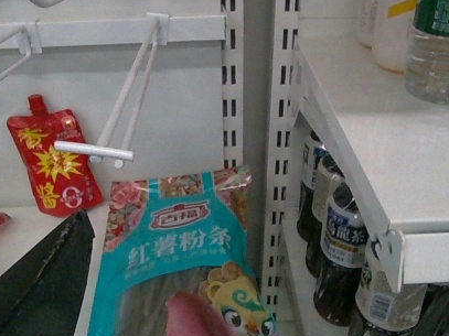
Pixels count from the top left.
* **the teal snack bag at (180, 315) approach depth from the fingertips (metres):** 0.200
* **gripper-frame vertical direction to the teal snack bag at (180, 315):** down
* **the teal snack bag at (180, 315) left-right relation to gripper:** left
